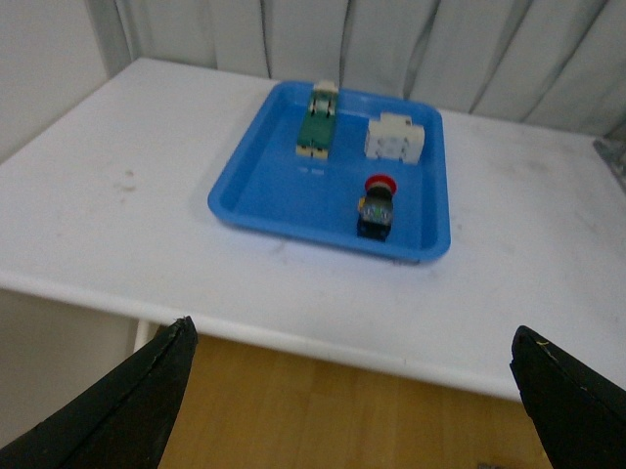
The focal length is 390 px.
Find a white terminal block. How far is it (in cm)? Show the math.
Position in the image: (394, 139)
Edge pixels: (368, 133), (423, 141)
Size in the image = √((423 - 368)² + (141 - 133)²) = 56 px
Actual size ≈ 7.4 cm
Depth = focal length · actual size / size in the image = 390 · 7.4 / 56 = 51.5 cm
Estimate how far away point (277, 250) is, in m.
0.415
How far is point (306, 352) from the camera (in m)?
0.349
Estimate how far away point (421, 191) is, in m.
0.498
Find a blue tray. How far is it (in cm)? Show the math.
Position in the image: (270, 190)
Edge pixels: (236, 148), (446, 188)
Size in the image = √((446 - 236)² + (188 - 148)²) = 214 px
Actual size ≈ 25.7 cm
Depth = focal length · actual size / size in the image = 390 · 25.7 / 214 = 46.8 cm
